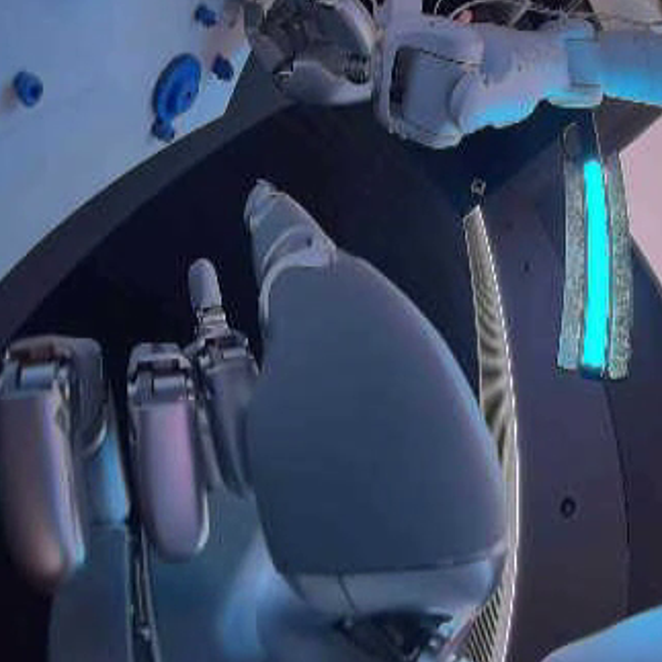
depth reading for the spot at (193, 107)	26.3 centimetres
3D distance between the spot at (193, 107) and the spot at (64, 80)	20.3 centimetres
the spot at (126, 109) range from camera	16.0 centimetres
